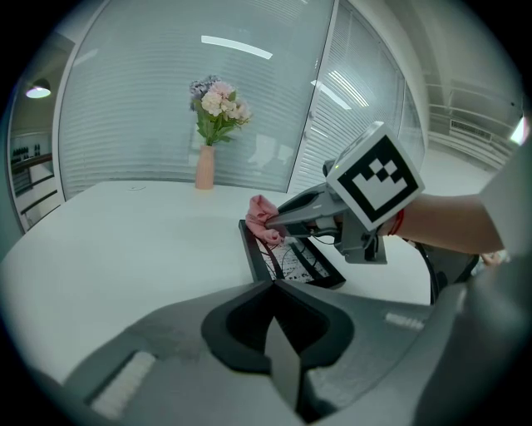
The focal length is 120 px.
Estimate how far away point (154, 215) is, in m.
0.181
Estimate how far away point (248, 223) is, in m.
0.196
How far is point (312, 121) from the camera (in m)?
0.448
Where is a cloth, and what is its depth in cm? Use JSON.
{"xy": [261, 210], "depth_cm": 19.0}
